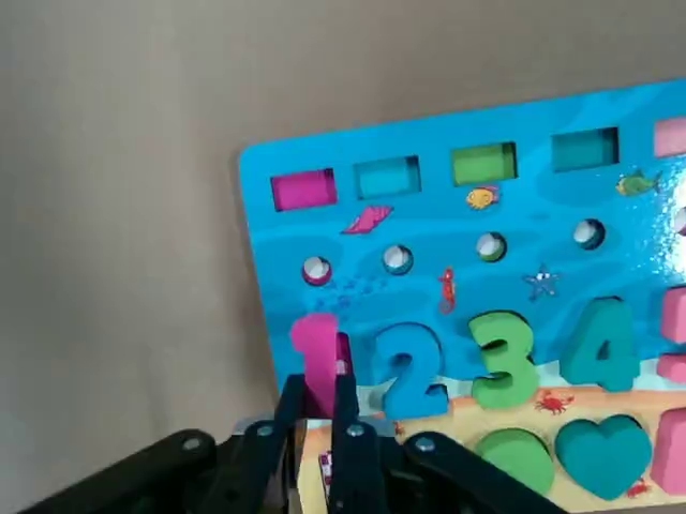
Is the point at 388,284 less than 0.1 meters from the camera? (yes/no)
No.
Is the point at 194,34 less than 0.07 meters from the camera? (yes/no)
No.
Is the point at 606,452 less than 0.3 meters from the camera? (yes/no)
Yes.
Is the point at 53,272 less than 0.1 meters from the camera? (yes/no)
No.
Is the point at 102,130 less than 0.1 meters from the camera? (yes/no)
No.
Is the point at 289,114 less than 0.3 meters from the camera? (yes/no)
Yes.
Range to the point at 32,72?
Approximately 0.164 meters.
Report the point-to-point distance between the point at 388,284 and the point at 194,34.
Approximately 0.123 meters.
